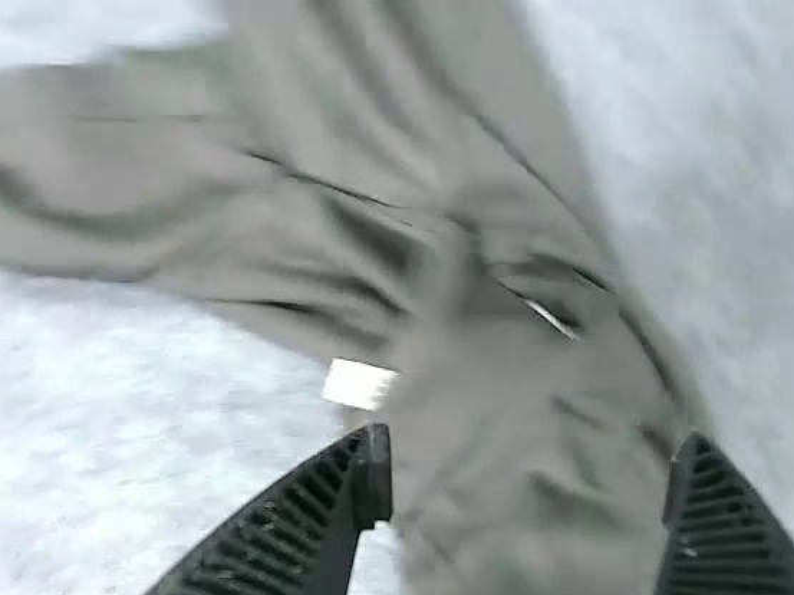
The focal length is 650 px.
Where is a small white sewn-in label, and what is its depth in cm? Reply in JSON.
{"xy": [356, 384], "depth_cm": 25.6}
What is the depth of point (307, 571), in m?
0.090
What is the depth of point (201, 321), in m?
0.258
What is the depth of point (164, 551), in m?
0.261
